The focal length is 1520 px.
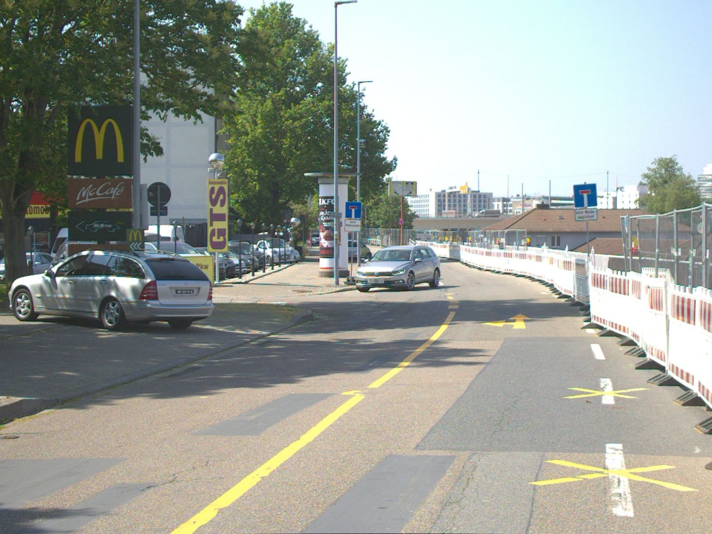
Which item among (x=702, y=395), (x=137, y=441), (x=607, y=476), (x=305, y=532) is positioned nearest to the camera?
(x=305, y=532)

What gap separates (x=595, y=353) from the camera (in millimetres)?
21110

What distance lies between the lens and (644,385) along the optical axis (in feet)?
55.0

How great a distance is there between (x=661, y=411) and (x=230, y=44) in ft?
80.2

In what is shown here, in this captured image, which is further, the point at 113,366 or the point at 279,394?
the point at 113,366

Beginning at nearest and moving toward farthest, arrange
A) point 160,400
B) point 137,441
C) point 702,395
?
point 137,441
point 702,395
point 160,400

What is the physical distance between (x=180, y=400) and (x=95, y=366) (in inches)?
161

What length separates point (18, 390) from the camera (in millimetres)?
16024

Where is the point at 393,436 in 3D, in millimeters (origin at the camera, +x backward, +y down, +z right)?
(-12153, 1345, 299)

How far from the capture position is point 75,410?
591 inches

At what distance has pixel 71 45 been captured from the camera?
33577 millimetres

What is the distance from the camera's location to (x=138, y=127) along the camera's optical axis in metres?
34.1

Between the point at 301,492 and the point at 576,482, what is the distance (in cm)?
179

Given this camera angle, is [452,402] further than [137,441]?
Yes

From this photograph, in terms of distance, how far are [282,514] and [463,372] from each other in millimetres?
9769

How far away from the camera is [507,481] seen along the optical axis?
9805 millimetres

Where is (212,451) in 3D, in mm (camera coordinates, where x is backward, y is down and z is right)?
(-11622, 1397, -1096)

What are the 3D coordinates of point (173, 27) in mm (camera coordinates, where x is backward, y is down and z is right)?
(-37900, -5915, -4532)

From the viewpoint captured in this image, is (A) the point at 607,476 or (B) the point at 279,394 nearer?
(A) the point at 607,476

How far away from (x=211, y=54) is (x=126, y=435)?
23.5m

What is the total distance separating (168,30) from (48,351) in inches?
572

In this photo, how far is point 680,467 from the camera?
10.5 m

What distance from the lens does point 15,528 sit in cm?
849
